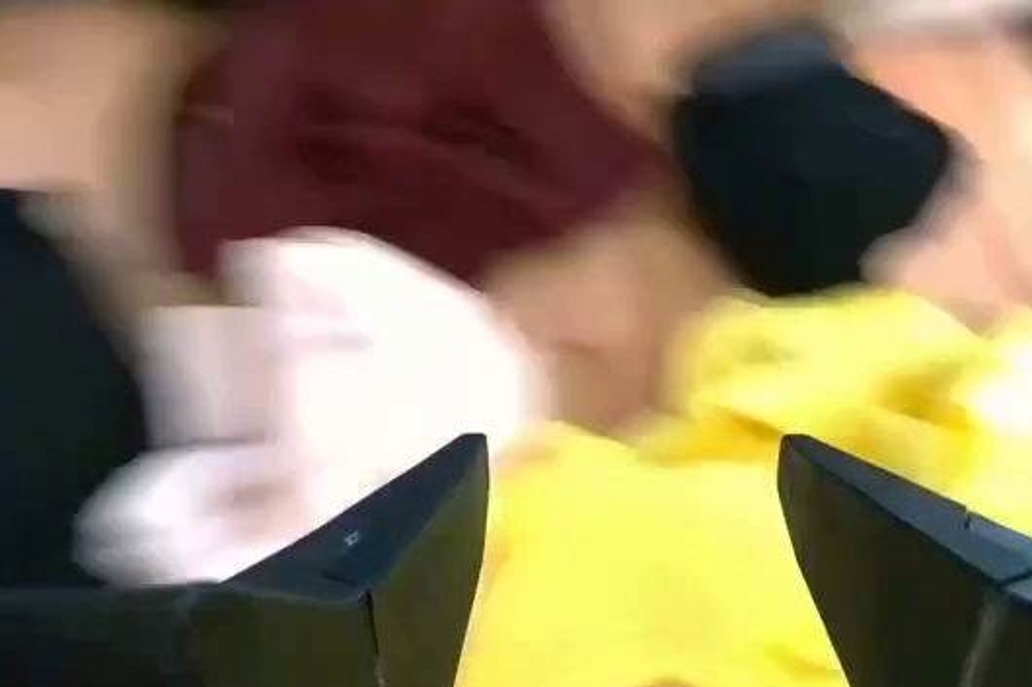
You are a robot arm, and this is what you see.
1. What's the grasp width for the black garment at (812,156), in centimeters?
10.7 centimeters
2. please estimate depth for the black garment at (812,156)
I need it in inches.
10.0 inches
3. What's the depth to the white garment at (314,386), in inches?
7.4 inches
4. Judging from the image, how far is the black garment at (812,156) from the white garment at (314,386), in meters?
0.205 meters
